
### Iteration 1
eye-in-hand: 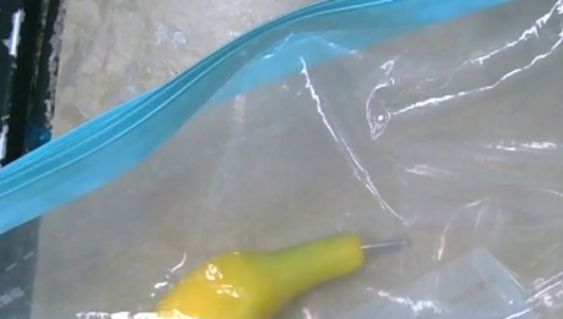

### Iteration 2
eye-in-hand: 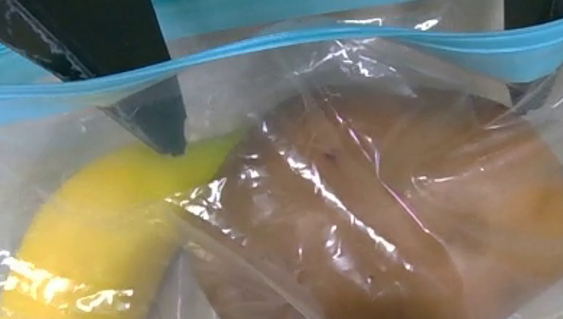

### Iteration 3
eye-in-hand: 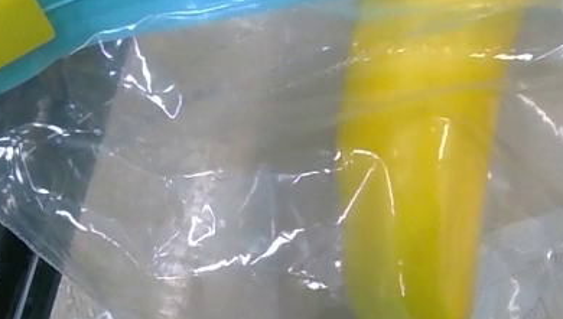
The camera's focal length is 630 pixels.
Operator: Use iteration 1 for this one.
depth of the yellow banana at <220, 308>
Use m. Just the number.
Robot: 0.211
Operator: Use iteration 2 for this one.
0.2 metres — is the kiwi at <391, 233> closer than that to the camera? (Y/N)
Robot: Y
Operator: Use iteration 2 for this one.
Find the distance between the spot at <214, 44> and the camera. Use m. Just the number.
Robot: 0.189
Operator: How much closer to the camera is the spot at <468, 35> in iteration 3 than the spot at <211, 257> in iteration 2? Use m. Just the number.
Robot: 0.024
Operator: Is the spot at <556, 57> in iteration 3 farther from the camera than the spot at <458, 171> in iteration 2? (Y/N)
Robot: Y
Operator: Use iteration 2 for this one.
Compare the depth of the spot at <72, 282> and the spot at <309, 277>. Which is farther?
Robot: spot at <72, 282>
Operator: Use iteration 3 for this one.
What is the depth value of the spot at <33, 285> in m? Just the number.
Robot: 0.188
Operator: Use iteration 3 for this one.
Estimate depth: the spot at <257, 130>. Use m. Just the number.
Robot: 0.176
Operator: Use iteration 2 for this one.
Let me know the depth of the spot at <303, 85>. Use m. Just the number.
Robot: 0.145
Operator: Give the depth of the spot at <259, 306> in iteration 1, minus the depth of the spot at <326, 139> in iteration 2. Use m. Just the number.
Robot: 0.073
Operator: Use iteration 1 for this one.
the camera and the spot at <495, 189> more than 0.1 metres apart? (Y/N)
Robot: Y
